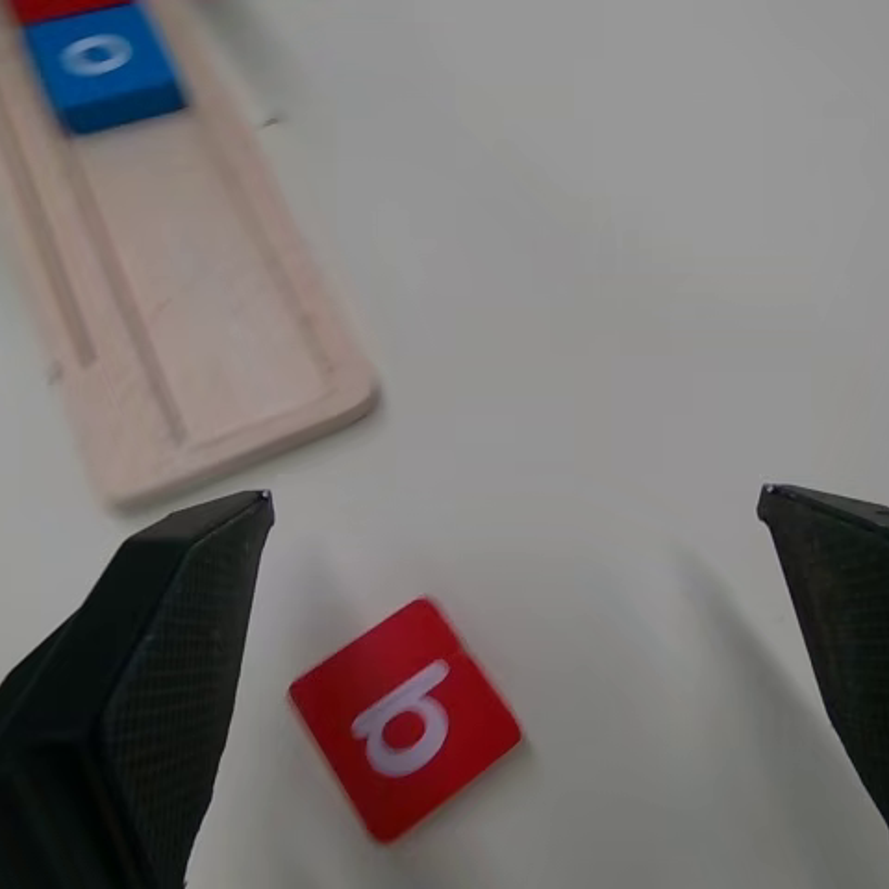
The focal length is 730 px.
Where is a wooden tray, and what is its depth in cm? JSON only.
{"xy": [206, 356], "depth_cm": 15.6}
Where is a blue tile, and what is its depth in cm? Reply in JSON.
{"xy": [108, 75], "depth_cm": 17.3}
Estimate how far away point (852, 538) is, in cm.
8.2
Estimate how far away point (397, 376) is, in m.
0.164
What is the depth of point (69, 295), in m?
0.161
